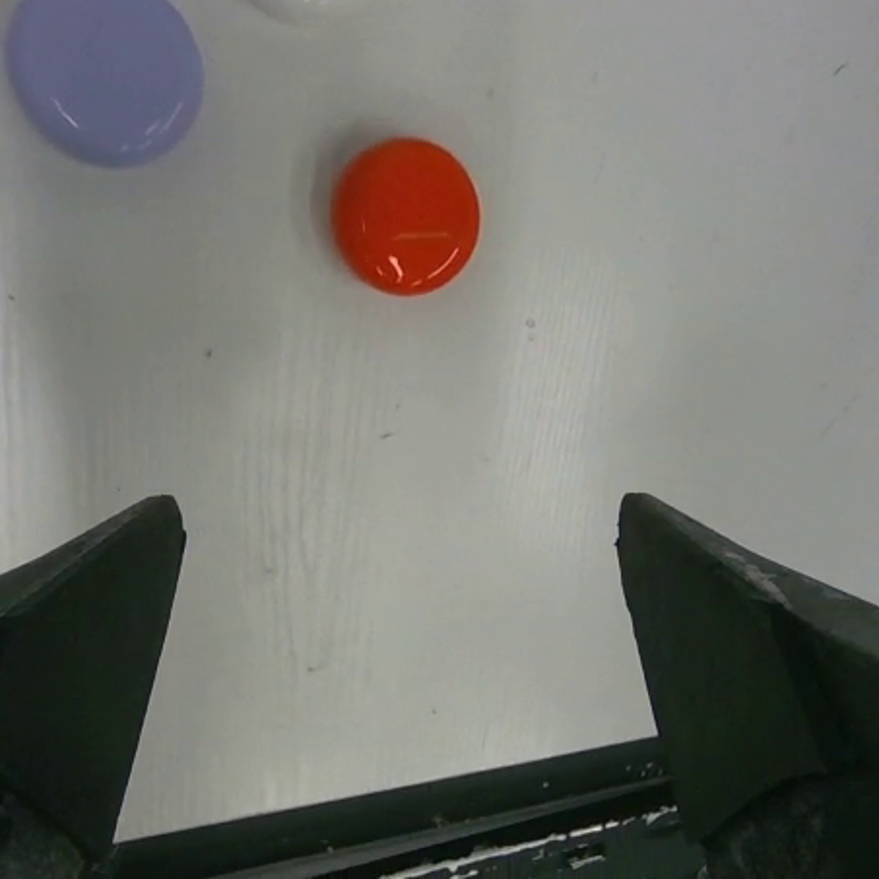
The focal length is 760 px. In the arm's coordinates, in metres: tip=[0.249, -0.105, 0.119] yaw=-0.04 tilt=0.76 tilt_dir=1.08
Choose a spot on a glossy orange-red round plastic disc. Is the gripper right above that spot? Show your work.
Glossy orange-red round plastic disc: pixel (406, 218)
Spot straight below the gripper: (270, 405)
Gap right in the image ≈ 0.040 m
Gap up in the image ≈ 0.059 m
Image right, in the arm's axes = (cos(yaw), sin(yaw)) = (cos(-0.04), sin(-0.04)) = (0.999, -0.040)
Image up, in the arm's axes = (-sin(yaw), cos(yaw)) = (0.040, 0.999)
Move = gap right * image right + gap up * image up = 0.040 * (0.999, -0.040) + 0.059 * (0.040, 0.999) = (0.042, 0.057) m
Goal = tip + move = (0.249, -0.105) + (0.042, 0.057) = (0.291, -0.048) m
Length of the move = sqrt(0.042^2 + 0.057^2) = 0.071 m
Lined up (within 0.02 m)? 0.071 >= 0.02, so no
